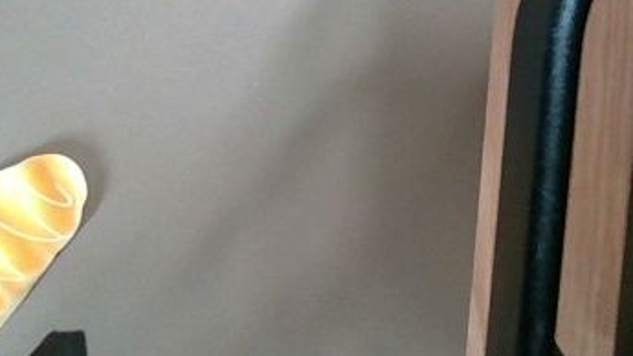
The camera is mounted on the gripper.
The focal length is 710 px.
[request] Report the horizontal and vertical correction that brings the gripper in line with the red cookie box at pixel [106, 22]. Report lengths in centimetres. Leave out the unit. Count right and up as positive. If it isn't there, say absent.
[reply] absent
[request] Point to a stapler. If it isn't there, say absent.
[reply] absent
